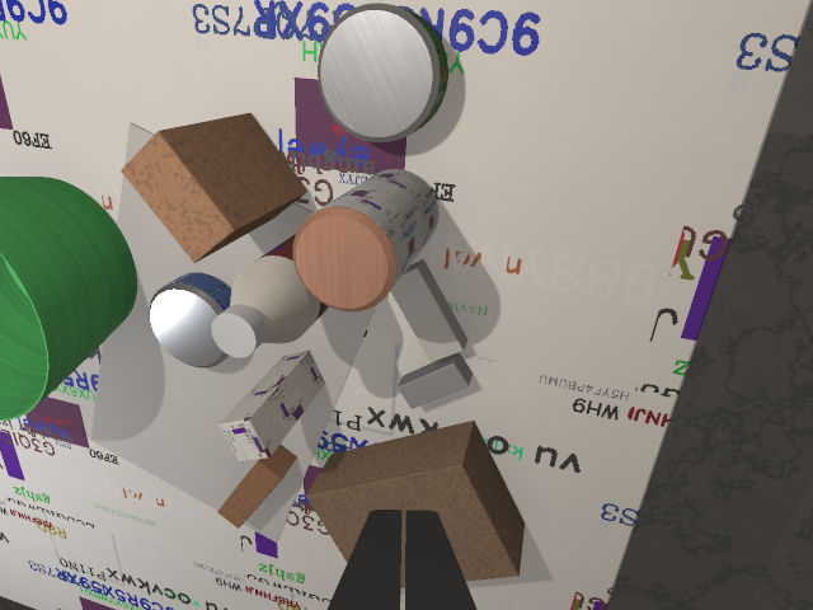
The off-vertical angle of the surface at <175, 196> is 90°.
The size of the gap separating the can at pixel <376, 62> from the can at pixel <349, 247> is 0.02 meters.
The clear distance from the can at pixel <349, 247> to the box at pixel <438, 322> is 0.01 meters.
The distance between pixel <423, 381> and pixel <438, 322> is 0.06 meters.
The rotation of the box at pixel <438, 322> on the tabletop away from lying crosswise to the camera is 60°.
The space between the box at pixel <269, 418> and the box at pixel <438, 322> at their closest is 0.11 meters.
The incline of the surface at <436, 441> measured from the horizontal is 90°.
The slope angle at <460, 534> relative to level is 0°.
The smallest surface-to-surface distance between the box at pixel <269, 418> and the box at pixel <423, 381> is 0.08 meters.
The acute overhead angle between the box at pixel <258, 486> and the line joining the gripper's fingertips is 55°.
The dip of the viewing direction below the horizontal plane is 61°.
